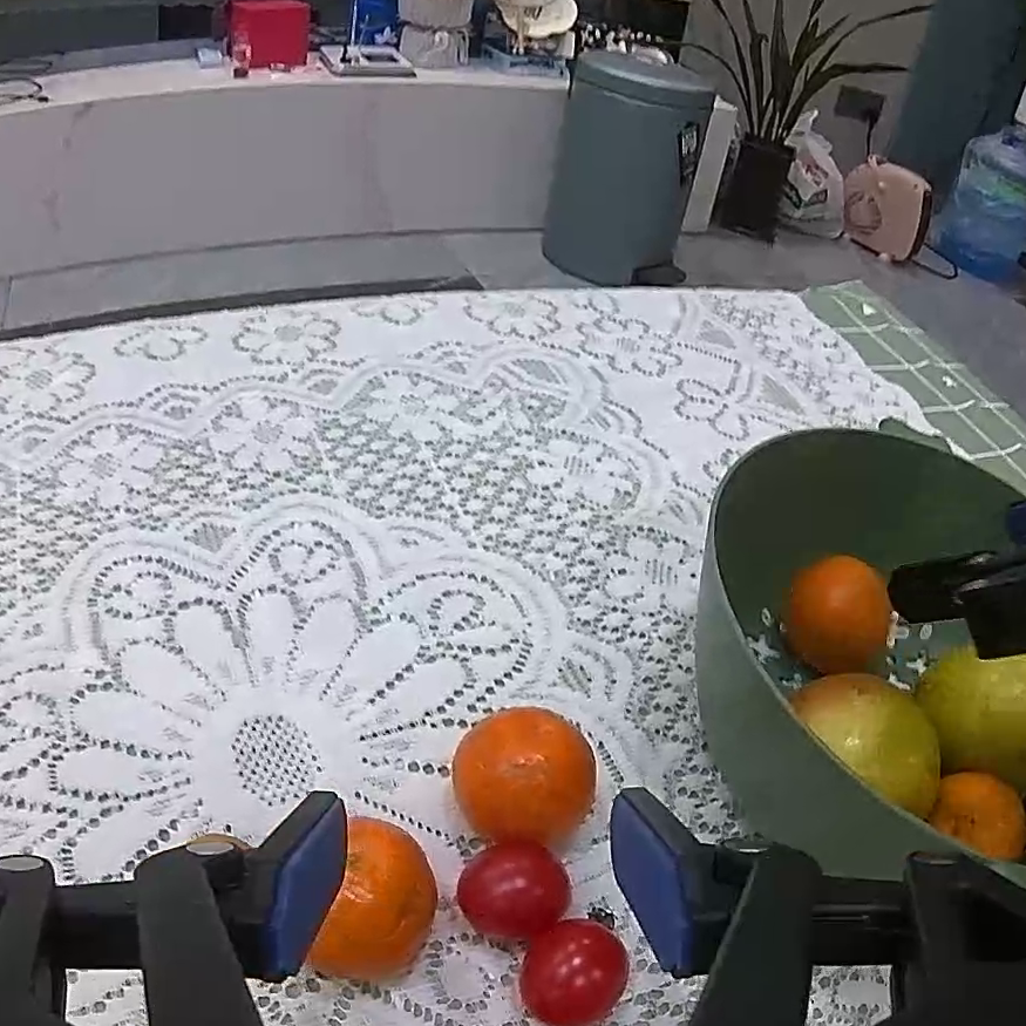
(1) How broad is the loose oranges in centimetres?
Solution: 4.3
(2) Tell me the distance between the camera and the bowl. (in centimetres)
Solution: 31.0
(3) i need the depth for the loose oranges
(in centimetres)
Solution: 24.9
